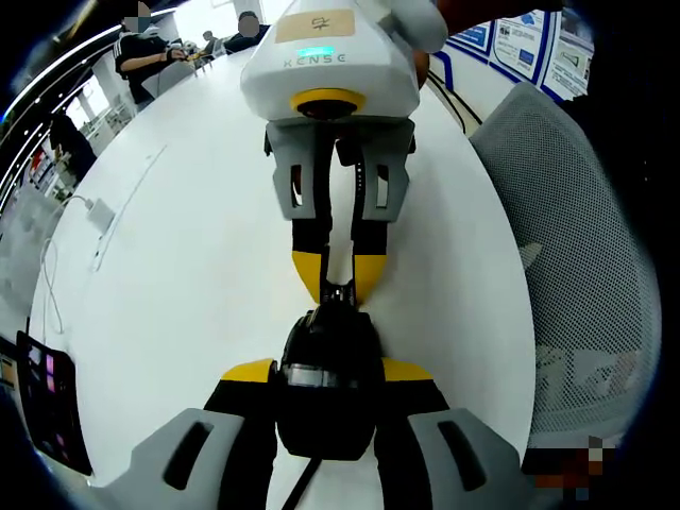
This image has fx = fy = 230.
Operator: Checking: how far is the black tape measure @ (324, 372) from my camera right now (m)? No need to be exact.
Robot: Estimated at 0.08 m.
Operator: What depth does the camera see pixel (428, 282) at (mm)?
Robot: Close to 186 mm.
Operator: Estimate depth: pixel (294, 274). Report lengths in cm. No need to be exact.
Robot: About 19 cm from the camera.
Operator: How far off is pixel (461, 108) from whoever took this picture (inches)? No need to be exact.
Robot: Maybe 80 in.
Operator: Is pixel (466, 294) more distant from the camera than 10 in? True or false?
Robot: false
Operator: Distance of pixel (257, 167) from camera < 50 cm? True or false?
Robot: true
